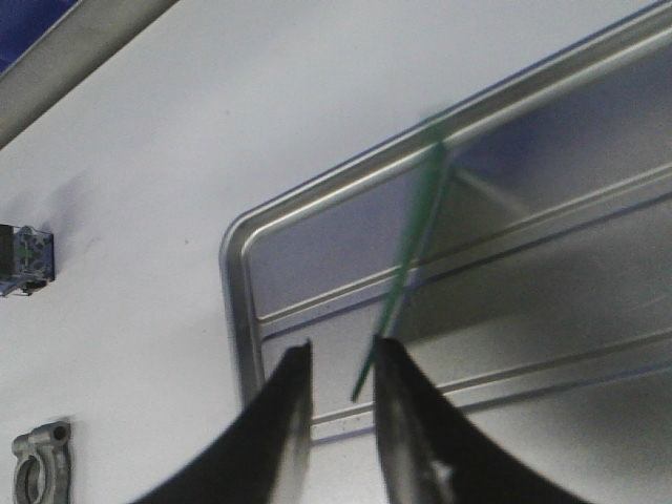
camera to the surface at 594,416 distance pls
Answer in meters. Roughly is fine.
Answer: 0.15 m from the camera.
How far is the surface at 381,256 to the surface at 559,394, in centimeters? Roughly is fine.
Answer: The distance is about 8 cm.
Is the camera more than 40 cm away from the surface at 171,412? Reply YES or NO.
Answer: NO
